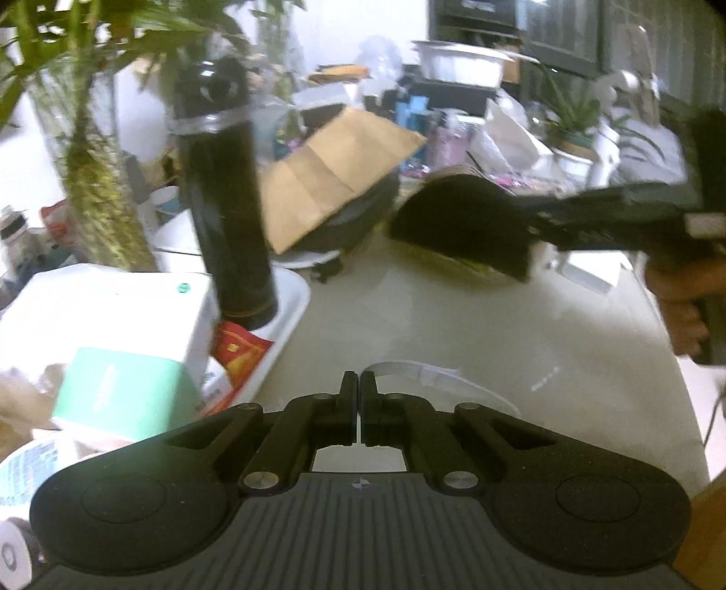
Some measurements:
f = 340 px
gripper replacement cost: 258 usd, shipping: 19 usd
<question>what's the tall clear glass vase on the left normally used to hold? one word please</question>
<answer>flowers</answer>
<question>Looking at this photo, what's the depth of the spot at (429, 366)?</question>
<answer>11 inches.</answer>
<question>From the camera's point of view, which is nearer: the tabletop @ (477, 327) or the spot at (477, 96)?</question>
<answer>The tabletop @ (477, 327).</answer>
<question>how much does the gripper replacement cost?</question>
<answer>258 usd</answer>
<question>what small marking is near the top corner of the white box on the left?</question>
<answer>a small green dot</answer>
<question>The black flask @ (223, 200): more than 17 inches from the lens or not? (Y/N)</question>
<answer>N.</answer>
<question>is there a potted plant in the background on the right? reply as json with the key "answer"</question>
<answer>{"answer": "yes"}</answer>
